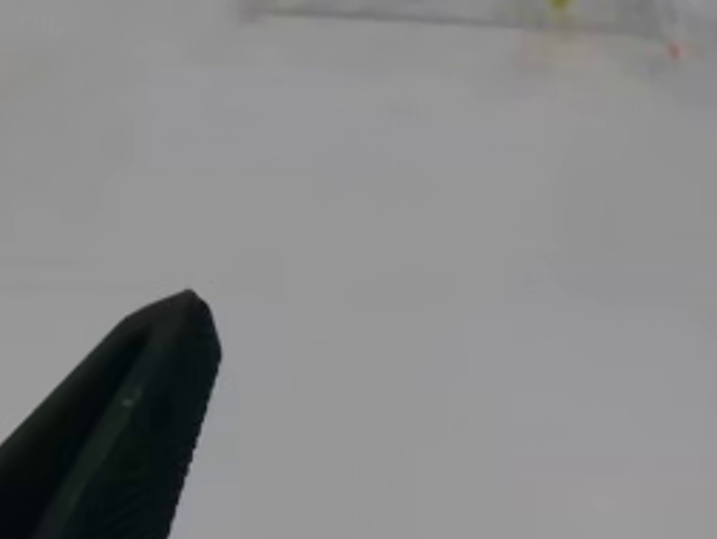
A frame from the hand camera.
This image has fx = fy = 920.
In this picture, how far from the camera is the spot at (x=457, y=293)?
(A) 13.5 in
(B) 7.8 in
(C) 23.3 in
(A)
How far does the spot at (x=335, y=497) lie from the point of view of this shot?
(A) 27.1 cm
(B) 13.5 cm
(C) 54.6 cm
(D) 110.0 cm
(A)
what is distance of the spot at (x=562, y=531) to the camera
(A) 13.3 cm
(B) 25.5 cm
(B)
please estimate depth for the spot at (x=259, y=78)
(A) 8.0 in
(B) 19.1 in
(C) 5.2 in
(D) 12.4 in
(B)
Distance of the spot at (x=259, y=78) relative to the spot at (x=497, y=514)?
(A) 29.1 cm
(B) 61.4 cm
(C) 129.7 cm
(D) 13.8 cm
(A)
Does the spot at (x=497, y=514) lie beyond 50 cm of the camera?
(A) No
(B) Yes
(A)
